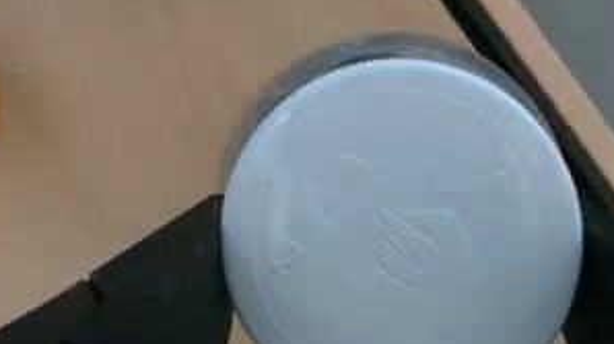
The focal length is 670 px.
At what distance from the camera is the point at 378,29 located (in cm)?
21.9

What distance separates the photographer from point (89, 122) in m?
0.22

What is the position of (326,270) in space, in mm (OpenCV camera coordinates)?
(3, 13, 92)

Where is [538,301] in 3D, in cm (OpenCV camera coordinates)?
(3.1, 1.7, 9.1)

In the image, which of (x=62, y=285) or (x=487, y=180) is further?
(x=62, y=285)

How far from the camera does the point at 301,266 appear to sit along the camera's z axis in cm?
9.2

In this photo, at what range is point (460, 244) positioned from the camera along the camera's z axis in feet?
0.30

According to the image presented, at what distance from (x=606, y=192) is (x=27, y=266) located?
195 millimetres

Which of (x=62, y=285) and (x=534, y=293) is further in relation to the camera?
(x=62, y=285)

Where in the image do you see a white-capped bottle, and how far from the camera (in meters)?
[402,235], 0.091 meters

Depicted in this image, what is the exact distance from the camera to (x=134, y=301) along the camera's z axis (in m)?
0.07

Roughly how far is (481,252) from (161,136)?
0.15m

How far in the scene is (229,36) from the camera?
220 mm

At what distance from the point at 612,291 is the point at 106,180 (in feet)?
0.55

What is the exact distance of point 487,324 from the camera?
92 mm

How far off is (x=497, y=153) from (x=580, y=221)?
1.4 cm

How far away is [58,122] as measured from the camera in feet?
0.72
